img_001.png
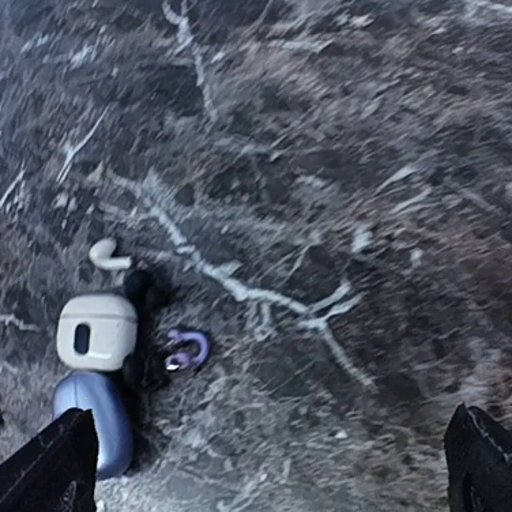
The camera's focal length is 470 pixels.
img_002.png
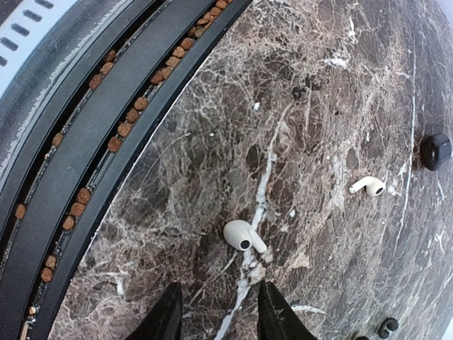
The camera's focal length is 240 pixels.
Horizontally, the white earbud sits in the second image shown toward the right.
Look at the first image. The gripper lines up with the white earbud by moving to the left.
